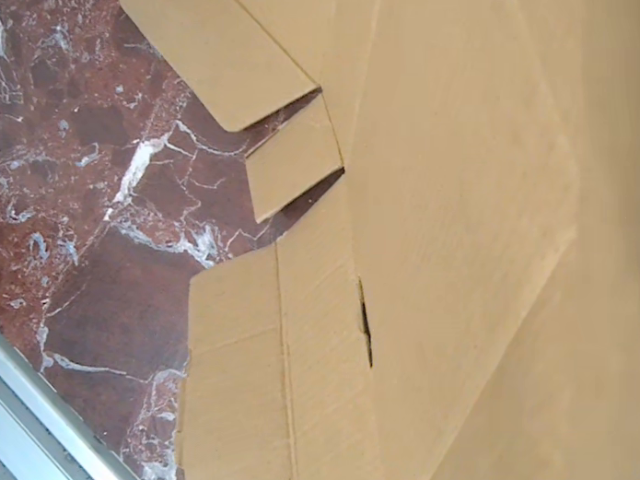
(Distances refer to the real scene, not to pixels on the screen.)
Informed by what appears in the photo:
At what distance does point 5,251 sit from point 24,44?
4.35 inches

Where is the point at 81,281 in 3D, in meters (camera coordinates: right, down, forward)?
(-0.120, 0.022, 0.370)

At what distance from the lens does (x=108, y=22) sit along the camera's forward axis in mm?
387

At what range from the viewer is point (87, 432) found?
35.6 centimetres

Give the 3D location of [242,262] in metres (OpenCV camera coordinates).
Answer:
(-0.034, 0.011, 0.323)

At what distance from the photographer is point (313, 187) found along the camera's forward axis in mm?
304

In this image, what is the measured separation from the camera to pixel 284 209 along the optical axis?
1.045 ft

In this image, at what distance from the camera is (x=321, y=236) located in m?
0.287

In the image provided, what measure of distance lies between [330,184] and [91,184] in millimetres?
145

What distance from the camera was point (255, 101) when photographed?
1.083ft

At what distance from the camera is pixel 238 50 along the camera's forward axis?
13.02 inches

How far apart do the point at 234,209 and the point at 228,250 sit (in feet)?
0.064

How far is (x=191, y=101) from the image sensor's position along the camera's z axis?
1.169ft

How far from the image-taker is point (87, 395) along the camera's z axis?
358 mm

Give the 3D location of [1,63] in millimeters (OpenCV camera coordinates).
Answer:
(-172, -92, 415)
